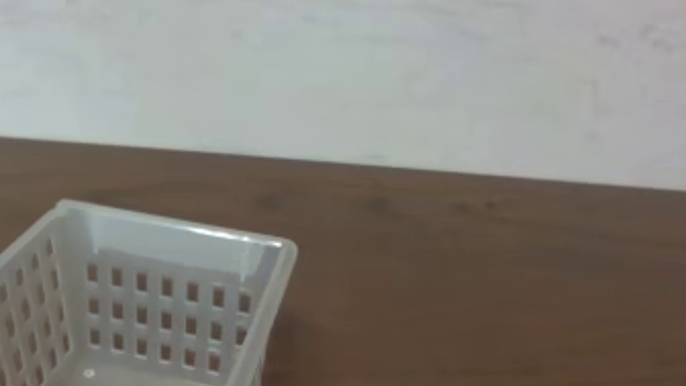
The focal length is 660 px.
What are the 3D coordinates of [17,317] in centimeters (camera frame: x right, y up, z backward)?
(-14.8, -5.6, -28.2)

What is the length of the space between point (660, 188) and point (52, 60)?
1.862 feet

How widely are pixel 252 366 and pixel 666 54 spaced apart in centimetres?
50.2

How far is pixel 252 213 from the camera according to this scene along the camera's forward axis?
51.7 cm

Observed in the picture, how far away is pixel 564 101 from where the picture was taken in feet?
2.02

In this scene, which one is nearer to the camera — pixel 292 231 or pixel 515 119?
pixel 292 231

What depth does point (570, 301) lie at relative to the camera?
1.533 ft

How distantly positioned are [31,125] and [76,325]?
1.040 ft

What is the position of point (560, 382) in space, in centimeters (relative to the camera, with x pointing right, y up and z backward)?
(12.3, -10.9, -38.8)

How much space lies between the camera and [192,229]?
1.015 feet

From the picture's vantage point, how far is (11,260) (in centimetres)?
27.6

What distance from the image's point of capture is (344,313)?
416 mm

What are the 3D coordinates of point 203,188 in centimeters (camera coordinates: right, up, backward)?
(-11.7, 0.3, -54.5)

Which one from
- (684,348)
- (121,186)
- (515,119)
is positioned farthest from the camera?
(515,119)

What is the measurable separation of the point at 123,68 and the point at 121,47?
0.02 m

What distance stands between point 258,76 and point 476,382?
1.073 ft

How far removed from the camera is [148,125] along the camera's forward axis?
0.59 m

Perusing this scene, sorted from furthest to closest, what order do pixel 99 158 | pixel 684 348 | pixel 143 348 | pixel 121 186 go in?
pixel 99 158
pixel 121 186
pixel 684 348
pixel 143 348

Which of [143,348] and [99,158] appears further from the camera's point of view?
[99,158]

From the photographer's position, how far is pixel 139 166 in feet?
1.85

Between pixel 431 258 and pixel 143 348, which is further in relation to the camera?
pixel 431 258

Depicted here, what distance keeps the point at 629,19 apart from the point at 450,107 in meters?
0.15

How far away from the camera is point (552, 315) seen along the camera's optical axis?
17.65 inches
